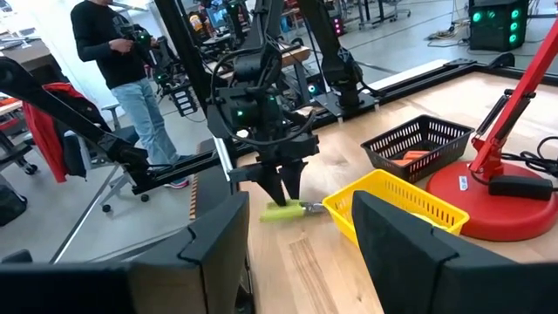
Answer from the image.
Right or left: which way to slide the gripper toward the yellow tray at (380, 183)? right
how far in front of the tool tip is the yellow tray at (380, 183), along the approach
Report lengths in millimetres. 308 mm
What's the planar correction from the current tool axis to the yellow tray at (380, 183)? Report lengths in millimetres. right 152 mm, down 143 mm
